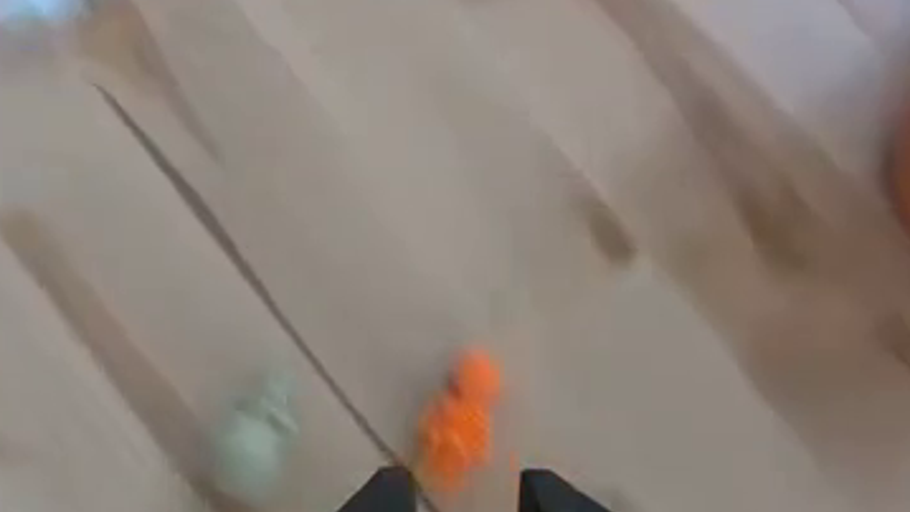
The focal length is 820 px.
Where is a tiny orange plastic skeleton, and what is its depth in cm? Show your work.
Position in the image: (455, 427)
Edges: (448, 486), (469, 351)
Size in the image = √((469 − 448)² + (486 − 351)²) = 137 px
Physical size ≈ 3.5 cm
Depth = focal length × physical size / size in the image = 820 × 3.5 / 137 = 20.9 cm
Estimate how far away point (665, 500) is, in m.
0.211
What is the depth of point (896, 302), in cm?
21.6
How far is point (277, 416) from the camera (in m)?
0.202
